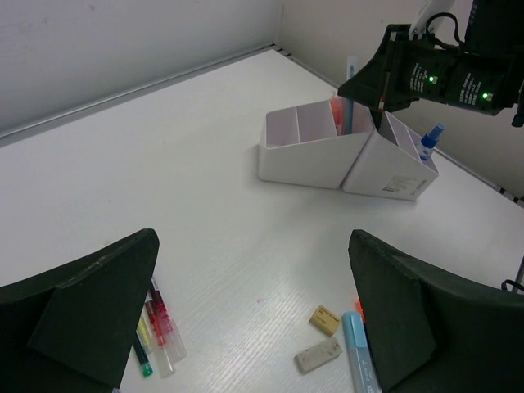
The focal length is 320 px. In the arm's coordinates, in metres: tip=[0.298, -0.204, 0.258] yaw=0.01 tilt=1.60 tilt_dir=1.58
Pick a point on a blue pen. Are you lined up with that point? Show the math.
Blue pen: at (364, 380)
Going straight down, the gripper lands at: (217, 371)
Gap right in the picture ≈ 0.164 m
Gap up in the picture ≈ -0.005 m
Picture right, in the arm's axes = (cos(yaw), sin(yaw)) = (cos(0.01), sin(0.01)) = (1.000, 0.010)
Picture up, in the arm's axes = (-sin(yaw), cos(yaw)) = (-0.010, 1.000)
Move = gap right · picture right + gap up · picture up = 0.164 · (1.000, 0.010) + (-0.005) · (-0.010, 1.000) = (0.164, -0.003) m
Target = tip + move = (0.298, -0.204) + (0.164, -0.003) = (0.462, -0.207) m
Length of the move = √(0.164² + (-0.003)²) = 0.164 m
Lined up (within 0.02 m)? 0.164 ≥ 0.02, so no
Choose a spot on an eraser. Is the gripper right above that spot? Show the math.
Eraser: at (324, 319)
Going straight down, the gripper lands at: (217, 371)
Gap right in the picture ≈ 0.124 m
Gap up in the picture ≈ 0.061 m
Picture right, in the arm's axes = (cos(yaw), sin(yaw)) = (cos(0.01), sin(0.01)) = (1.000, 0.010)
Picture up, in the arm's axes = (-sin(yaw), cos(yaw)) = (-0.010, 1.000)
Move = gap right · picture right + gap up · picture up = 0.124 · (1.000, 0.010) + 0.061 · (-0.010, 1.000) = (0.123, 0.062) m
Target = tip + move = (0.298, -0.204) + (0.123, 0.062) = (0.421, -0.142) m
Length of the move = √(0.123² + 0.062²) = 0.138 m
Lined up (within 0.02 m)? 0.138 ≥ 0.02, so no
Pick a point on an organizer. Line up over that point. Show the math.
Organizer: at (303, 151)
Going straight down, the gripper lands at: (217, 371)
Gap right in the picture ≈ 0.096 m
Gap up in the picture ≈ 0.282 m
Picture right, in the arm's axes = (cos(yaw), sin(yaw)) = (cos(0.01), sin(0.01)) = (1.000, 0.010)
Picture up, in the arm's axes = (-sin(yaw), cos(yaw)) = (-0.010, 1.000)
Move = gap right · picture right + gap up · picture up = 0.096 · (1.000, 0.010) + 0.282 · (-0.010, 1.000) = (0.093, 0.283) m
Target = tip + move = (0.298, -0.204) + (0.093, 0.283) = (0.391, 0.079) m
Length of the move = √(0.093² + 0.283²) = 0.298 m
Lined up already (within 0.02 m)? 0.298 ≥ 0.02, so no
